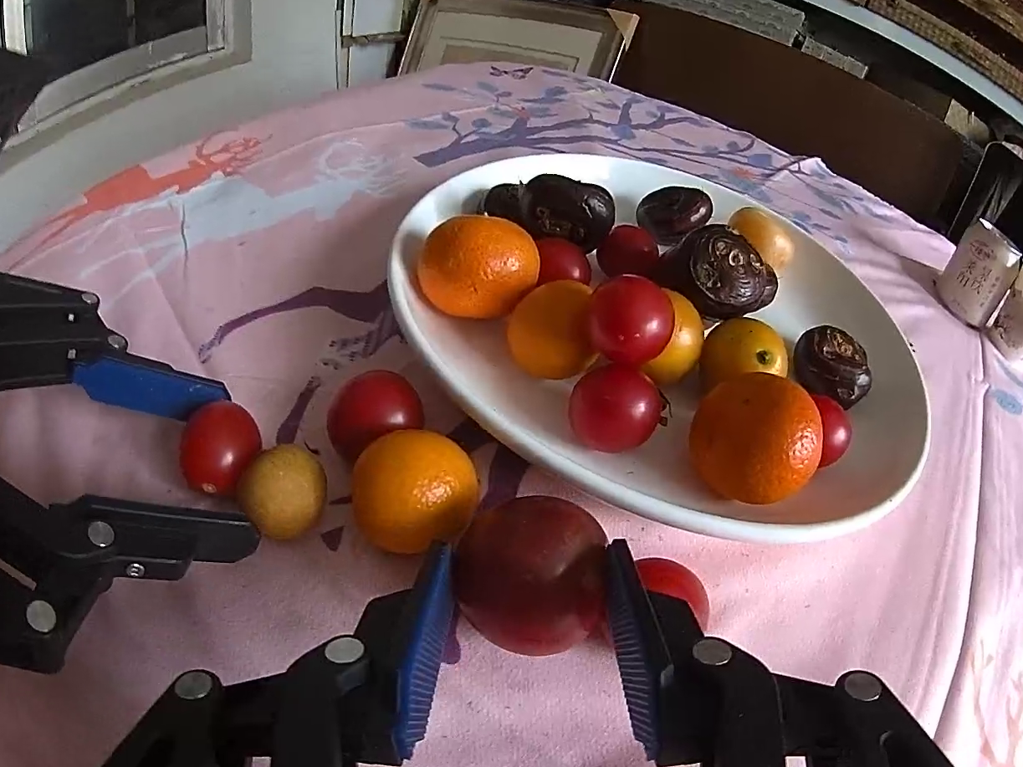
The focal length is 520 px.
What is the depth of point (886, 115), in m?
0.770
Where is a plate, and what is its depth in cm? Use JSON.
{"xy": [882, 422], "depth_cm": 19.4}
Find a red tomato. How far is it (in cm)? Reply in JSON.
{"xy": [222, 437], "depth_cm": 13.9}
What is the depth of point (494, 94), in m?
0.489
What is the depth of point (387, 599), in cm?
9.8
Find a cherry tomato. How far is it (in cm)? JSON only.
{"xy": [631, 316], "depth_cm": 15.1}
